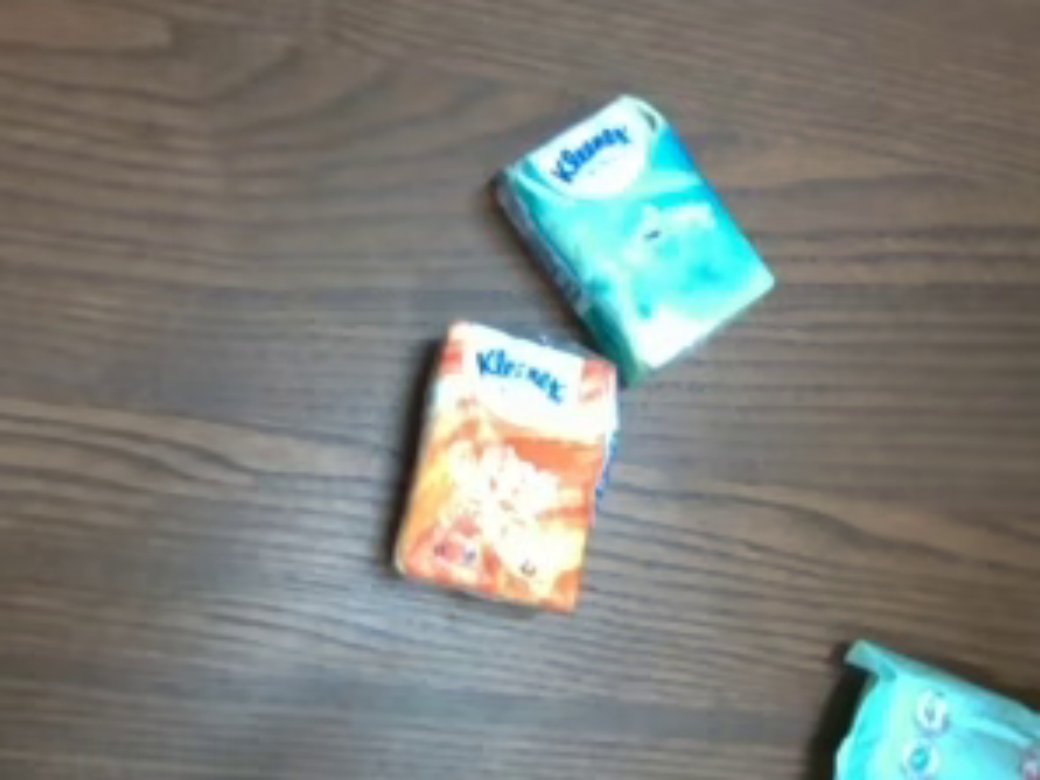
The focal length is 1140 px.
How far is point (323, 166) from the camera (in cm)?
34.8
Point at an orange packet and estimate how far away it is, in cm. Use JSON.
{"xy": [520, 431], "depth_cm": 31.9}
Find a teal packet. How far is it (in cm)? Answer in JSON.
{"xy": [968, 774], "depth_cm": 34.4}
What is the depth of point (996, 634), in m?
0.379
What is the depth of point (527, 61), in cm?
36.8
